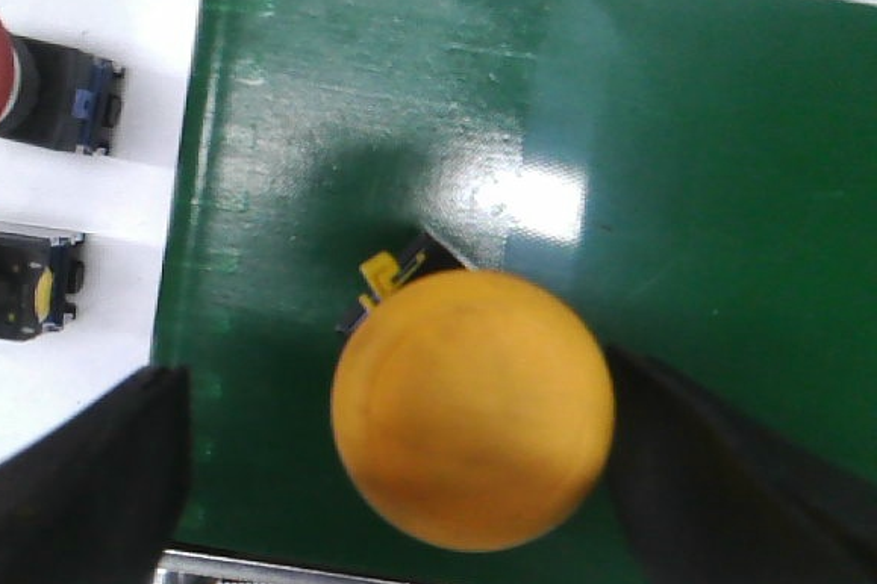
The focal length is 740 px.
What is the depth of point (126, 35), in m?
0.237
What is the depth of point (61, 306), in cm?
22.4
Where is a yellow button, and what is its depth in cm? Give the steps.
Pixel: (474, 400)
Edges: (332, 411), (612, 411)
Size in pixels = 612 - 332 = 280 px
Physical size: about 4.3 cm
Depth = focal length * physical size / size in pixels = 740 * 4.3 / 280 = 11.4 cm
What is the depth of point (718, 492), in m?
0.090
